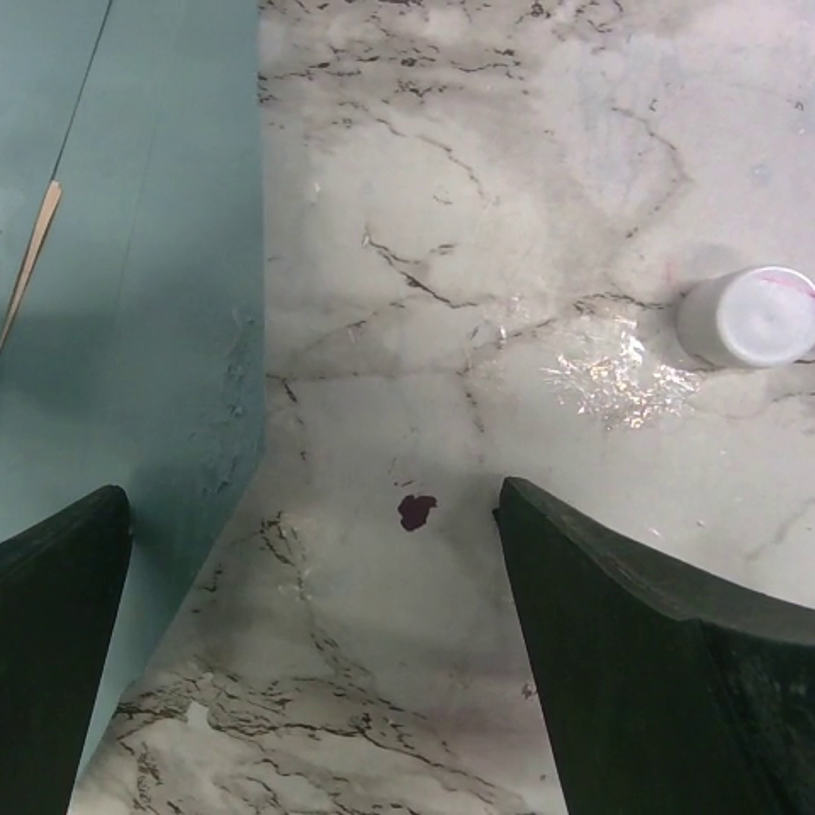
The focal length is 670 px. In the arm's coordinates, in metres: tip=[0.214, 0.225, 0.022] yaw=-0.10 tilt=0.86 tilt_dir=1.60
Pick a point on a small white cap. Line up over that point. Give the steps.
Small white cap: pixel (751, 318)
Spot straight below the gripper: (321, 493)
Error right in the picture: about 0.087 m
Error up in the picture: about 0.037 m
Picture right, in the arm's axes = (cos(yaw), sin(yaw)) = (cos(-0.10), sin(-0.10)) = (0.995, -0.100)
Picture up, in the arm's axes = (-sin(yaw), cos(yaw)) = (0.100, 0.995)
Move = error right * picture right + error up * picture up = 0.087 * (0.995, -0.100) + 0.037 * (0.100, 0.995) = (0.090, 0.028) m
Target = tip + move = (0.214, 0.225) + (0.090, 0.028) = (0.304, 0.253) m
Distance to move = sqrt(0.090^2 + 0.028^2) = 0.094 m
Already lined up (within 0.02 m)? 0.094 >= 0.02, so no
